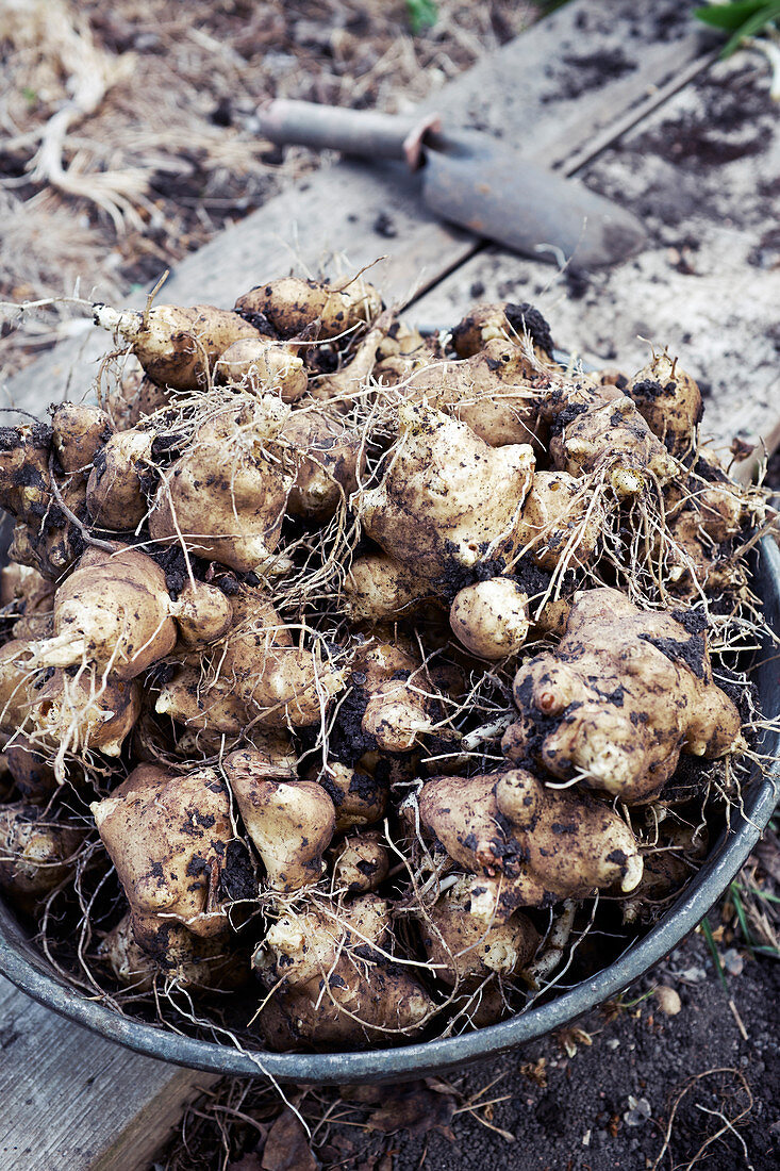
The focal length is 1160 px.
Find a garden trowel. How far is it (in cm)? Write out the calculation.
Position in the image: (473, 180)
Edges: (271, 103), (637, 247)
Size in pixels = √((637 - 271)² + (247 - 103)²) = 393 px
True size ≈ 26.5 cm
Depth = focal length × true size / size in pixels = 1160 × 26.5 / 393 = 78.2 cm
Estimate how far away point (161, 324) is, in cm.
53.4
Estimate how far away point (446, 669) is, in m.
0.532
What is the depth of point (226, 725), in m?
0.517
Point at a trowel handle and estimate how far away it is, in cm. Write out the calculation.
Position in the image: (347, 129)
Edges: (258, 117), (438, 129)
Size in pixels = √((438 - 258)² + (129 - 117)²) = 180 px
True size ≈ 12.7 cm
Depth = focal length × true size / size in pixels = 1160 × 12.7 / 180 = 81.8 cm
